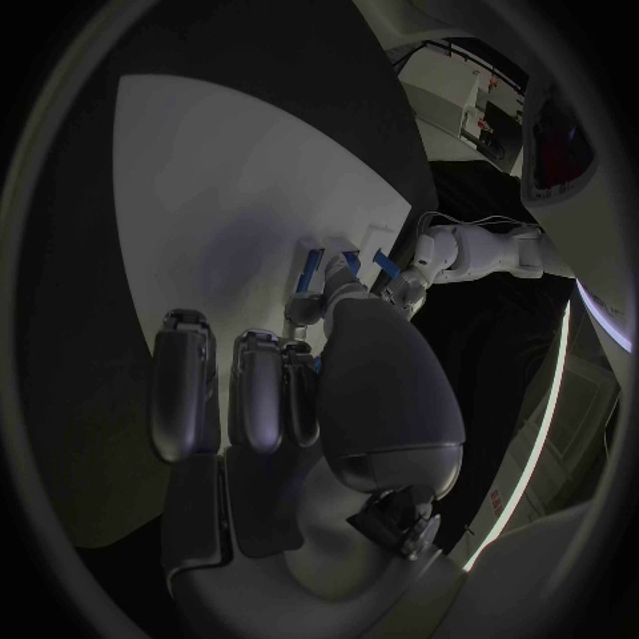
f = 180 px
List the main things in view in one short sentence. There are dark robot fingers, a white table, some blue items, another pale robot arm and a bright strip of light.
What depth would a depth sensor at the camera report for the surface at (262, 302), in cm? 14.6
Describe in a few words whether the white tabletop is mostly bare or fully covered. Mostly bare
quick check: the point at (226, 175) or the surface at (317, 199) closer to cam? point at (226, 175)
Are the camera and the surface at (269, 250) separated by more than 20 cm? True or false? false
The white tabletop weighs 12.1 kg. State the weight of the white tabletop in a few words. 12.1 kg
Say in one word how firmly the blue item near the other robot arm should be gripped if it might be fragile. Gently
